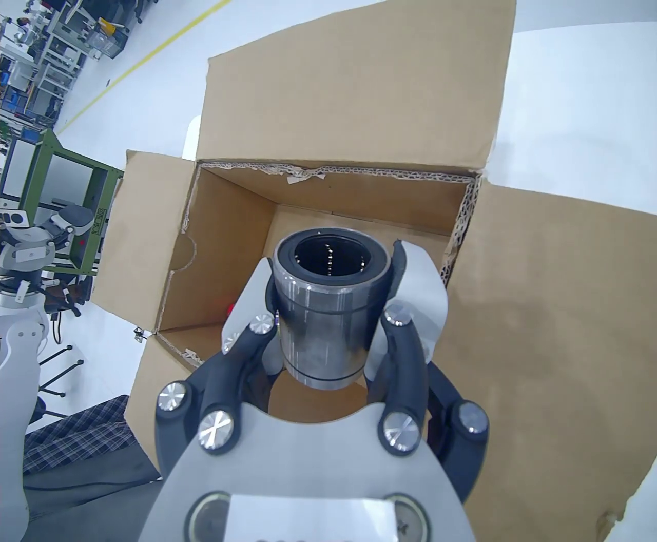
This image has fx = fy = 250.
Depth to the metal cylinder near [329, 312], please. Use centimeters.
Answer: 9.3 centimeters
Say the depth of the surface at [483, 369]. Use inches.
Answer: 5.3 inches
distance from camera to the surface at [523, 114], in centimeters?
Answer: 26.4 centimeters
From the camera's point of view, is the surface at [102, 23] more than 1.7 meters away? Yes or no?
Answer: yes
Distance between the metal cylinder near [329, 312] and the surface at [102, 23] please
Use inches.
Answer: 166.1 inches
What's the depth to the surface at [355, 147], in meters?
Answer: 0.187 meters
